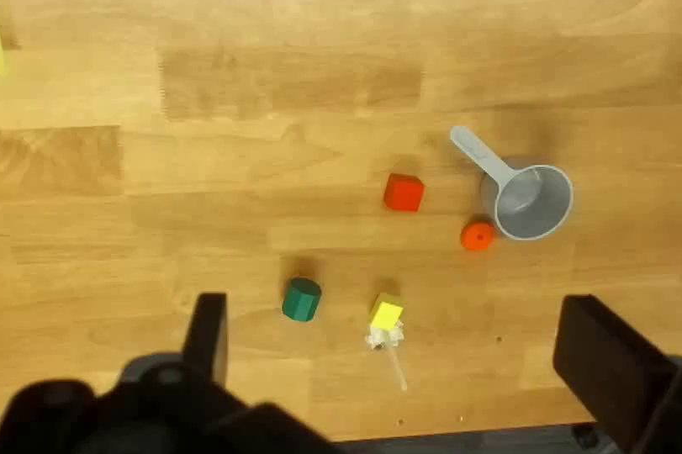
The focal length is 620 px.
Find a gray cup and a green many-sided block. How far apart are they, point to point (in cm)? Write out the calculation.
Gray cup: at (528, 192), depth ≈ 71.2 cm
Green many-sided block: at (303, 292), depth ≈ 70.3 cm
Offset in the image plane ≈ 28.3 cm
Depth offset = 71.2 - 70.3 = 0.9 cm
Straight-line distance = √(offset in the image plane² + depth offset²) = √(28.3² + 0.9²) = 28.3 cm
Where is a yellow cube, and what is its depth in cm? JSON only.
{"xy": [386, 313], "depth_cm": 73.1}
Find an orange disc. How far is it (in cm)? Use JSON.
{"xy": [479, 233], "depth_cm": 71.9}
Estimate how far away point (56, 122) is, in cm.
62.9
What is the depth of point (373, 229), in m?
0.72
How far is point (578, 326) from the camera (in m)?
0.15
